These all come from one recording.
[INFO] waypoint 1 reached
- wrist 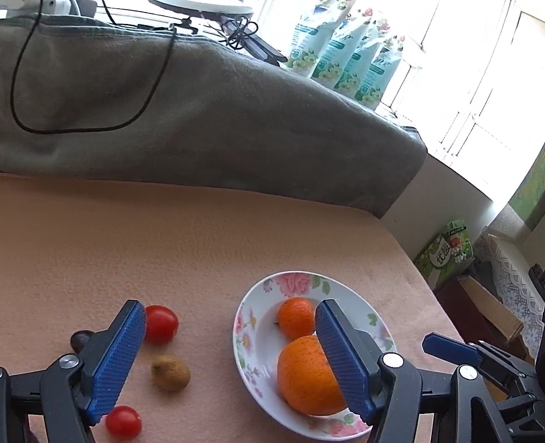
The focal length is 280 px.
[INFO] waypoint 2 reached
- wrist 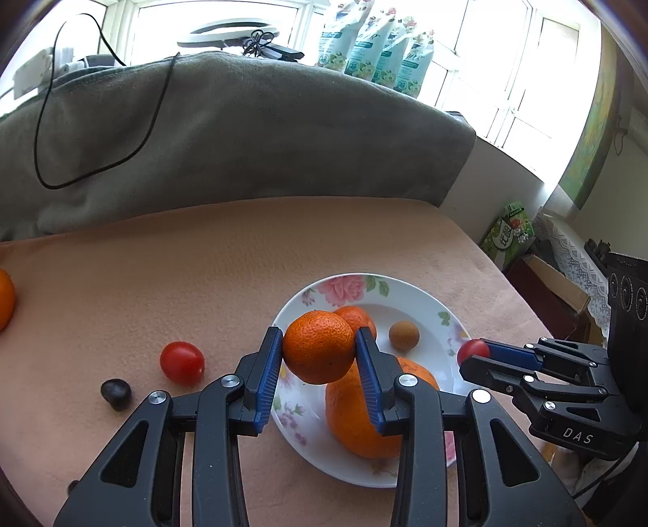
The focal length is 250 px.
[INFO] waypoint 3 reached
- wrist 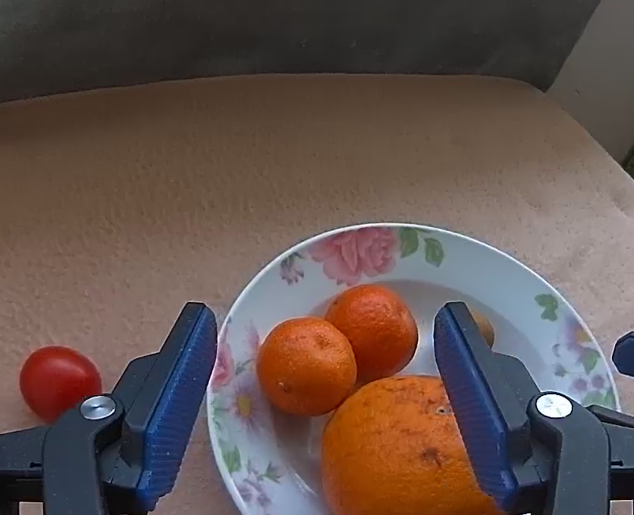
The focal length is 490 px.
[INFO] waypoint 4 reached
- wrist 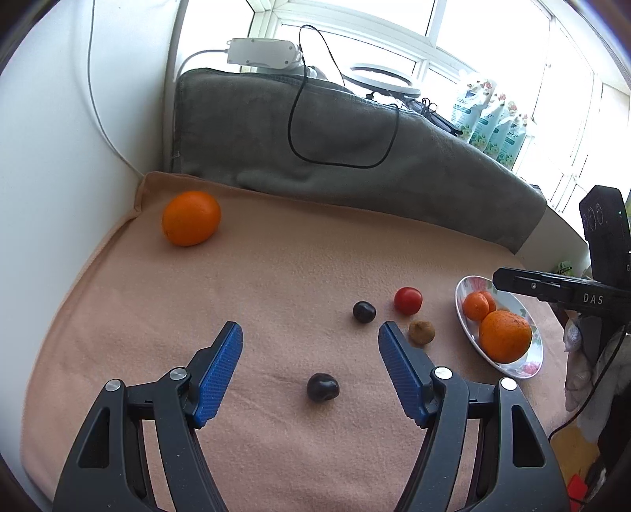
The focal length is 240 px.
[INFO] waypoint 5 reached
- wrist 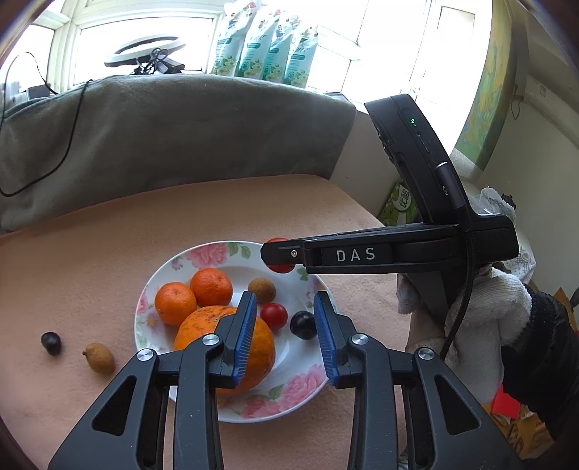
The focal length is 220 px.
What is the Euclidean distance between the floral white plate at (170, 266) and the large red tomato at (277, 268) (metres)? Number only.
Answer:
0.106
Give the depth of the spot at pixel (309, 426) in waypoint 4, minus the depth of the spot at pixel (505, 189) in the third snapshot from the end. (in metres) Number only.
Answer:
-0.179
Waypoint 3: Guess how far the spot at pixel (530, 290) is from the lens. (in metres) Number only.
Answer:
0.232
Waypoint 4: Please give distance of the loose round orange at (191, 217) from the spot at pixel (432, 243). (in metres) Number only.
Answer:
0.385
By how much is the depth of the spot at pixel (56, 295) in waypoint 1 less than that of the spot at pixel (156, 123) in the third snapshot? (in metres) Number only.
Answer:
0.100
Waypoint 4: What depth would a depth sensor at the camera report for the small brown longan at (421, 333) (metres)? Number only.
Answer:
0.225
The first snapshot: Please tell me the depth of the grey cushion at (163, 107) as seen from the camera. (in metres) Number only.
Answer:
0.270
